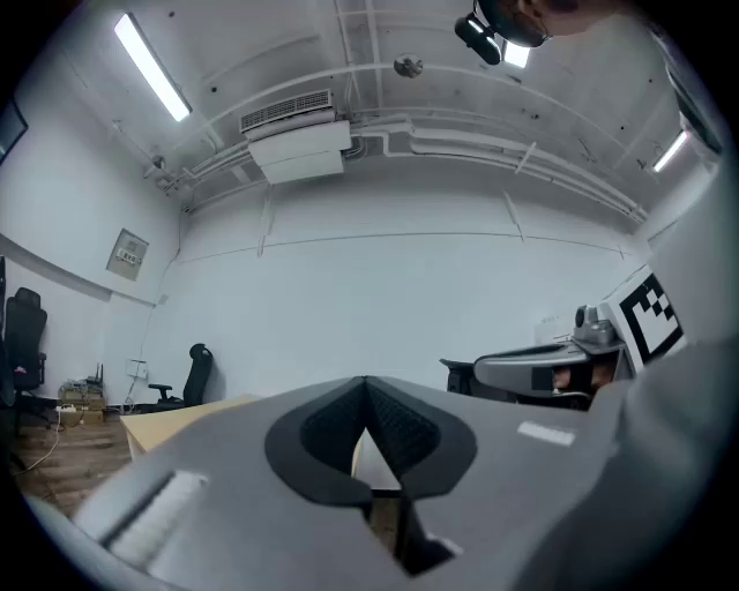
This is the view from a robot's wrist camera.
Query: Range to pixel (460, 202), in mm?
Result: 1589 mm.
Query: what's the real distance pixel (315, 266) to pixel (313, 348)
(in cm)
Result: 69.7 cm.
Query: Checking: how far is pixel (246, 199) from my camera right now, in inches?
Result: 75.3 in.
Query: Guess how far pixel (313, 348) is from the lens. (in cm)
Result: 128.0 cm.
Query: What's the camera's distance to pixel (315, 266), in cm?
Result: 149.1 cm.
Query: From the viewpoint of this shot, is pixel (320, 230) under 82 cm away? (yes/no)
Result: No.
